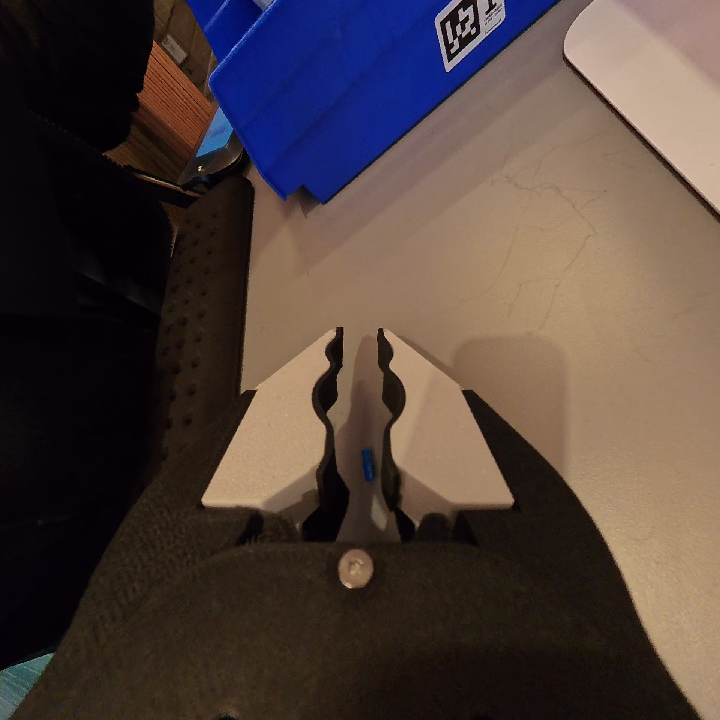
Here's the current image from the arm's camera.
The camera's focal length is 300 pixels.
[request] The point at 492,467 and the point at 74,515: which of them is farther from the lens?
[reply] the point at 74,515
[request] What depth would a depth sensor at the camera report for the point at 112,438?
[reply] about 223 mm
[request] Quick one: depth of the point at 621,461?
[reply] about 113 mm
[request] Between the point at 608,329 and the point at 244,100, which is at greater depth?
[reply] the point at 244,100
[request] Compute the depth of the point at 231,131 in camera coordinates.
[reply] about 320 mm
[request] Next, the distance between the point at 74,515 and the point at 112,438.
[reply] about 51 mm
